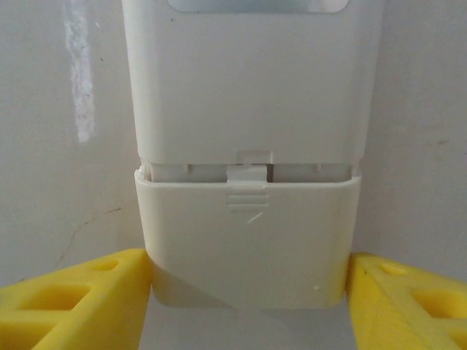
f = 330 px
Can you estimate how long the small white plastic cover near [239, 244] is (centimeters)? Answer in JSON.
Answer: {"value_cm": 5.1}
